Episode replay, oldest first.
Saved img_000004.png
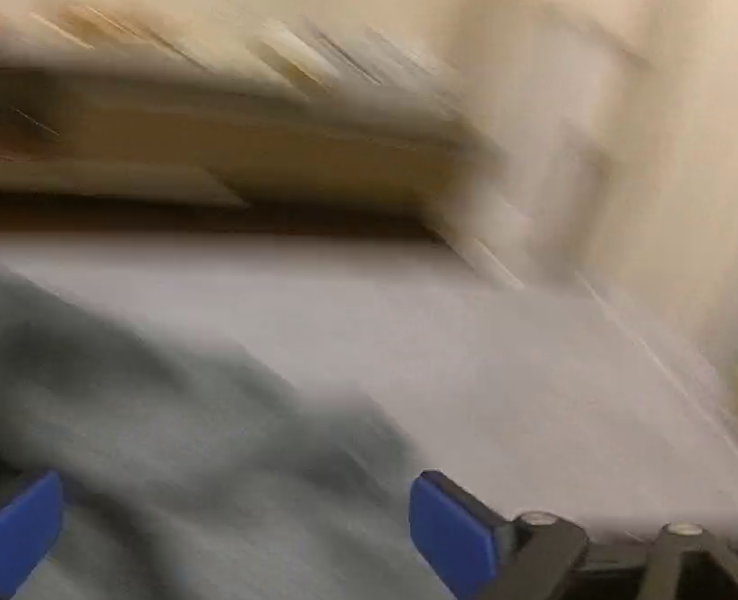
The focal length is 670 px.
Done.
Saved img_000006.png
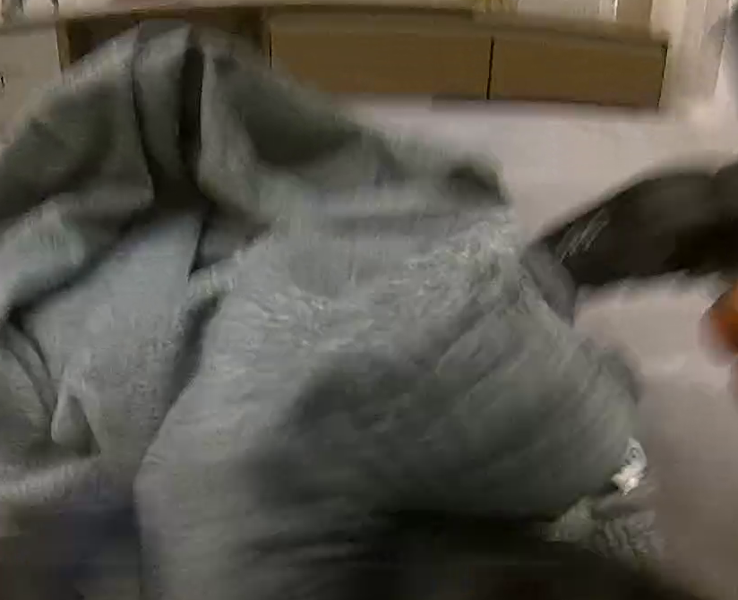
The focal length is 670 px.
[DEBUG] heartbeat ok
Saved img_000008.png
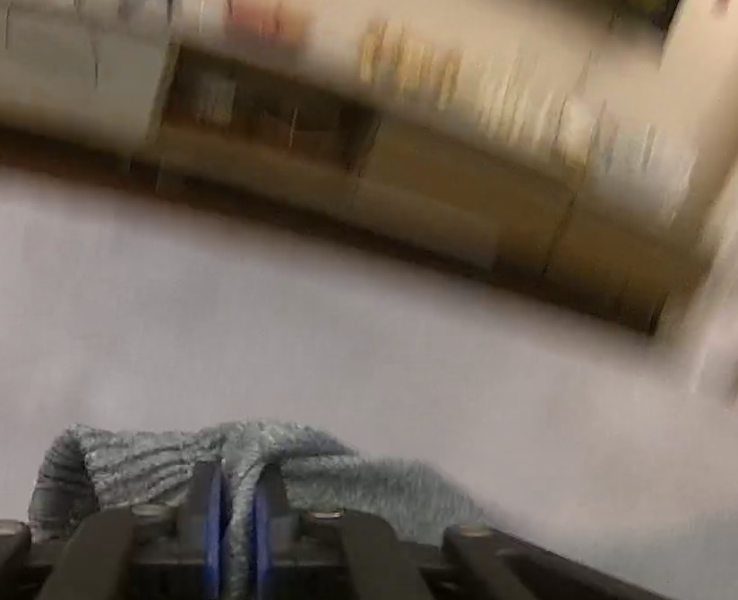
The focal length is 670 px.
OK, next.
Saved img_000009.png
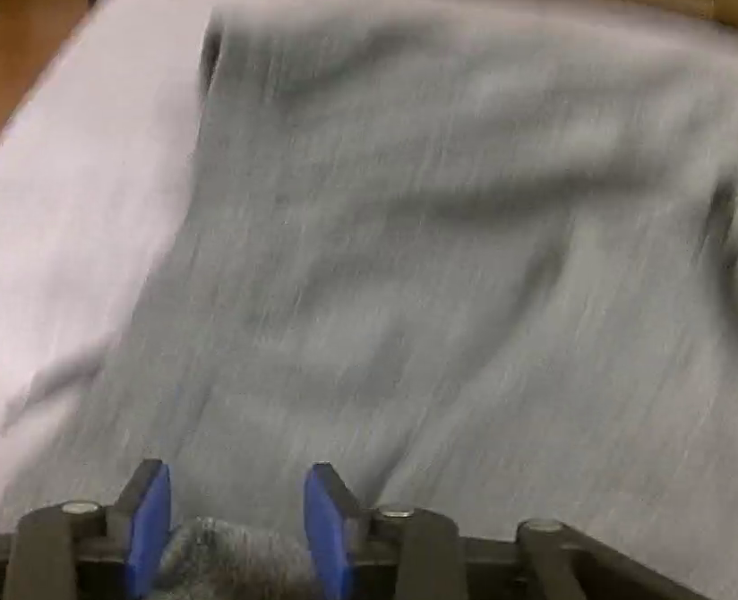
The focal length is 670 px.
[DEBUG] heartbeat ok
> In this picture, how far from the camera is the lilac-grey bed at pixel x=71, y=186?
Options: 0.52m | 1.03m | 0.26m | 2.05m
0.26m
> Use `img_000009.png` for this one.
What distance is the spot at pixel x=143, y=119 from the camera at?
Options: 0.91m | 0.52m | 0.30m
0.30m
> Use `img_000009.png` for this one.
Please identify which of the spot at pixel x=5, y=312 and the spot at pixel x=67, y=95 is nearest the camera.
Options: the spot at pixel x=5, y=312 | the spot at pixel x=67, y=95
the spot at pixel x=5, y=312
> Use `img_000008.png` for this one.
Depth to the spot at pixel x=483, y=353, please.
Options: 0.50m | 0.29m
0.50m
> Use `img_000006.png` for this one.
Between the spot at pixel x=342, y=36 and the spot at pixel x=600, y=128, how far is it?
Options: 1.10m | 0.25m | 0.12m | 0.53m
1.10m
